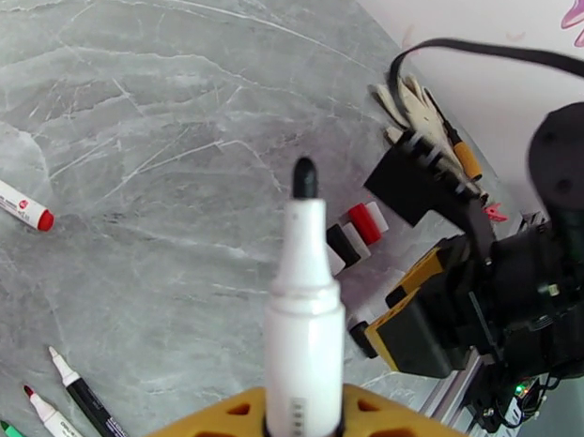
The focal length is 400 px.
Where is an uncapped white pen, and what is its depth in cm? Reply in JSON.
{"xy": [302, 289], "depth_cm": 6.5}
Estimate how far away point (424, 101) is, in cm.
51.9
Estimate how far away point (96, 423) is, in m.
0.187
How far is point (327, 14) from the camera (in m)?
0.517
